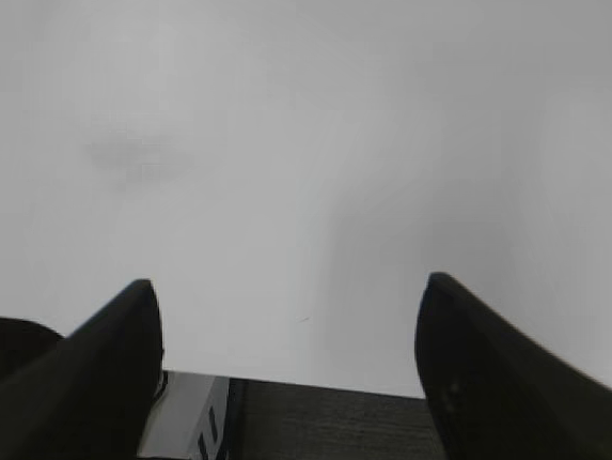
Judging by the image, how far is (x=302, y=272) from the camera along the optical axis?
0.314 meters

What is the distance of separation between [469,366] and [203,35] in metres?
0.249

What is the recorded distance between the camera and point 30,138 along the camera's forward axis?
0.990 feet

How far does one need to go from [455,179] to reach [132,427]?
0.241m

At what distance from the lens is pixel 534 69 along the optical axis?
0.287 meters

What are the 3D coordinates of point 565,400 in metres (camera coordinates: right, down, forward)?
(0.035, 0.023, 0.074)

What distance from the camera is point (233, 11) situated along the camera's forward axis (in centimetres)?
28.5

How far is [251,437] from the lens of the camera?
102.8cm

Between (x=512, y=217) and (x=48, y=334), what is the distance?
0.947ft

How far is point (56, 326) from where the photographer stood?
0.326 metres

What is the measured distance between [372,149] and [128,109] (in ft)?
0.462

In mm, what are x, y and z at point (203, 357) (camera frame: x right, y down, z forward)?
(-63, 79, 327)

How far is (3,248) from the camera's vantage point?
0.316 meters

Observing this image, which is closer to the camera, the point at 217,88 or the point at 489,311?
the point at 489,311

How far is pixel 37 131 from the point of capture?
301mm

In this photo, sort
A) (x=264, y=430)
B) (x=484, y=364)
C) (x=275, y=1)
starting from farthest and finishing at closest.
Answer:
(x=264, y=430) > (x=275, y=1) > (x=484, y=364)

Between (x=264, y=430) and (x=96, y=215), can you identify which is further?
(x=264, y=430)

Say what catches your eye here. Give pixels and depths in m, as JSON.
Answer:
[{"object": "dark floor", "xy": [339, 434], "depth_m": 1.020}]
